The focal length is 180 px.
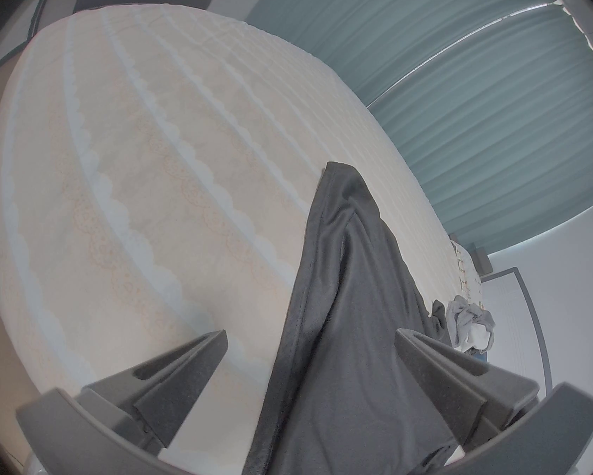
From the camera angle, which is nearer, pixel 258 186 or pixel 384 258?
pixel 258 186

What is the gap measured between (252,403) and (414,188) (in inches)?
39.43

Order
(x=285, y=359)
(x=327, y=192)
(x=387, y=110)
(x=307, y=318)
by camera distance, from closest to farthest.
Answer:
(x=285, y=359) < (x=307, y=318) < (x=327, y=192) < (x=387, y=110)

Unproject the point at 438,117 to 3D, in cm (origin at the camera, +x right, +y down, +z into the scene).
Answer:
(102.8, -90.6, 97.4)

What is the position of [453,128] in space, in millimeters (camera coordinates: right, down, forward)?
(1139, -822, 951)

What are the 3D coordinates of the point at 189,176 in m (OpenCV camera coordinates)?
(-0.088, -0.050, 0.136)

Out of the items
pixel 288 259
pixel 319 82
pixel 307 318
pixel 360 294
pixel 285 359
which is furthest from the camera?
pixel 319 82

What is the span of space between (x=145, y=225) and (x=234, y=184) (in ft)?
0.273

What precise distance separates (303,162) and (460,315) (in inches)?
24.04

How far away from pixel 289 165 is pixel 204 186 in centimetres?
11.3

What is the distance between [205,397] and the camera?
82 mm

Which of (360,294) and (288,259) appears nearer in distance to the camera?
(288,259)

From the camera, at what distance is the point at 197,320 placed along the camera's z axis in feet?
0.335

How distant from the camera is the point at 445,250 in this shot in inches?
31.20

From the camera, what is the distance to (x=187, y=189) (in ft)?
0.431

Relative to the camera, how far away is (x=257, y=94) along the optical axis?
0.243 meters

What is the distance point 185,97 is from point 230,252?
18.9 cm

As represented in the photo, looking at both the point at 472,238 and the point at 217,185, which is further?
the point at 472,238

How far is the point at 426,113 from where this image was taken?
1012 millimetres

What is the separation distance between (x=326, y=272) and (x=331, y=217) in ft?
0.228

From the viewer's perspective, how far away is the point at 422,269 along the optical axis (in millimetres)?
395

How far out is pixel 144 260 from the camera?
9.6 cm

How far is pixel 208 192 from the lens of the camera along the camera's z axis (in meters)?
0.142
